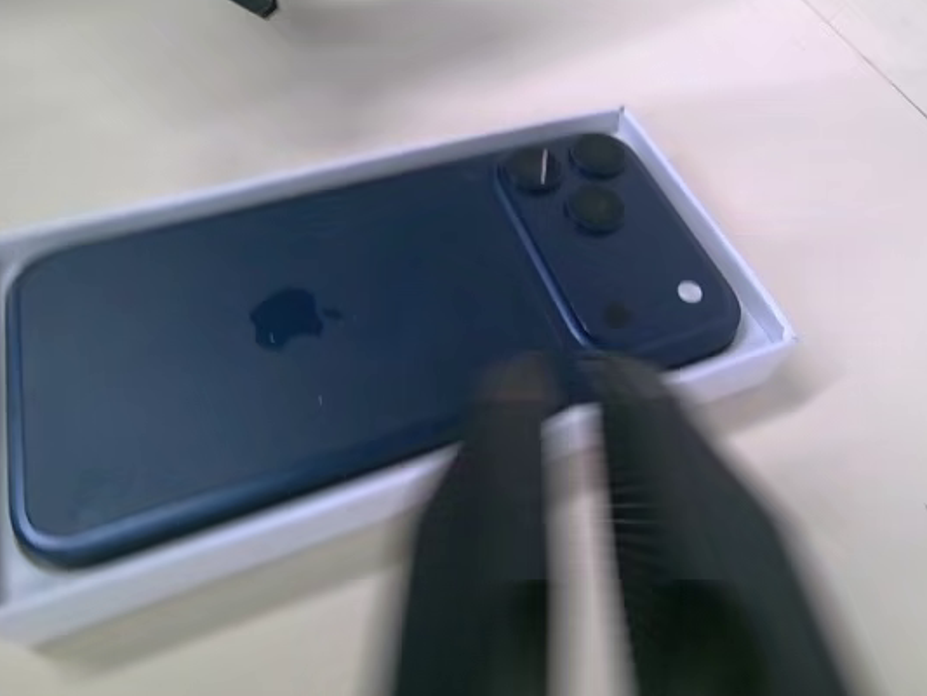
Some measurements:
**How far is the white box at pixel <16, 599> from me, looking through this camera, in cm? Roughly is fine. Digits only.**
12

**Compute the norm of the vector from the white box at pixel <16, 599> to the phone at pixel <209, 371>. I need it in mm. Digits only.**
49

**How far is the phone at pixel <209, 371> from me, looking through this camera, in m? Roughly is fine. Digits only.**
0.13

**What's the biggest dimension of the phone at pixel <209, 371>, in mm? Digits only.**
153

